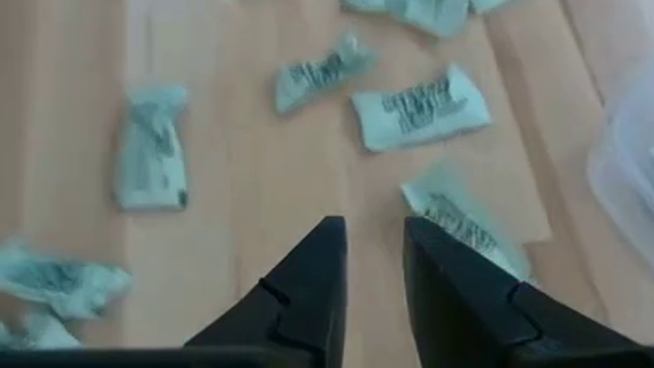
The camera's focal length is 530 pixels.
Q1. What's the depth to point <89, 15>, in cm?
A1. About 26.1 cm.

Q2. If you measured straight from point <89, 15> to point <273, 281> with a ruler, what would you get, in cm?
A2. About 23.7 cm.

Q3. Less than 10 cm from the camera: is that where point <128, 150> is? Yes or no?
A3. No.

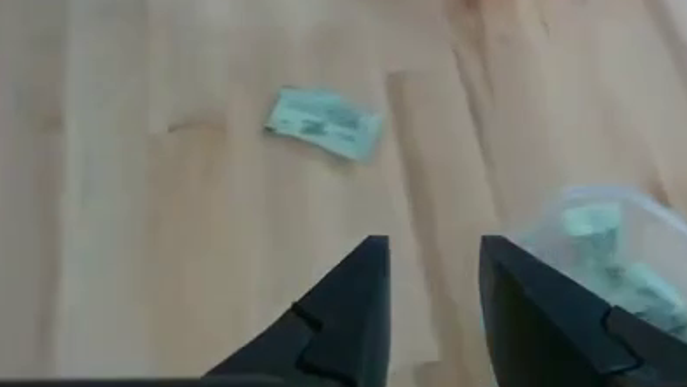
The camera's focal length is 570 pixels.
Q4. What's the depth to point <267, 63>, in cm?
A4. About 32.5 cm.

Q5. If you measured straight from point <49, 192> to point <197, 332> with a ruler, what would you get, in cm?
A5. About 11.2 cm.

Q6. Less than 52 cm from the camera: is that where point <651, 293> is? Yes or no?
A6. Yes.

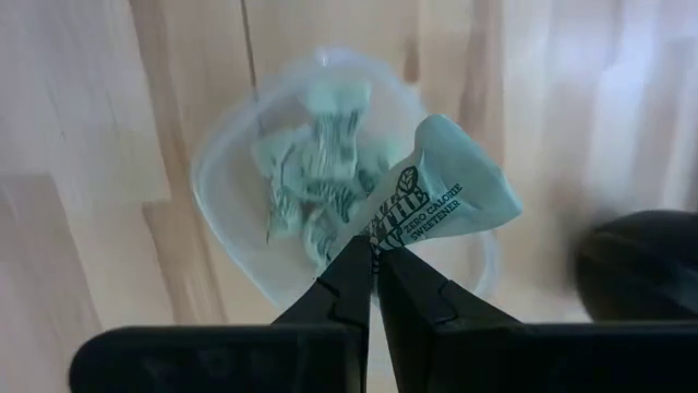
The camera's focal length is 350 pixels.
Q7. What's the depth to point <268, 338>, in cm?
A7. About 3.4 cm.

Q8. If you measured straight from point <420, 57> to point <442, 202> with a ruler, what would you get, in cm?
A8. About 12.3 cm.

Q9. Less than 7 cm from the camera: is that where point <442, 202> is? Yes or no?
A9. No.

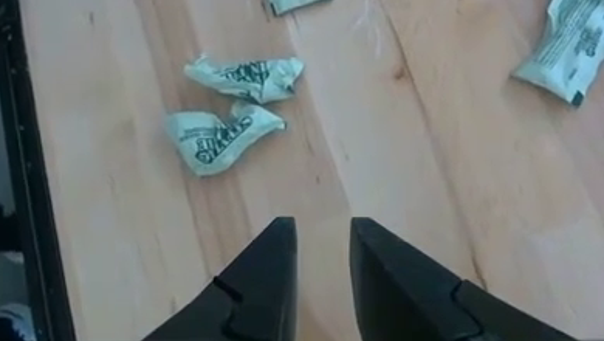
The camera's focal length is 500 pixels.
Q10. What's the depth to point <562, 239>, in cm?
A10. About 19.9 cm.

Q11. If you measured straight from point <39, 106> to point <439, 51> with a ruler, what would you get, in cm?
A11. About 20.5 cm.

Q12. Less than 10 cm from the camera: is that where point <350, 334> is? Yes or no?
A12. No.

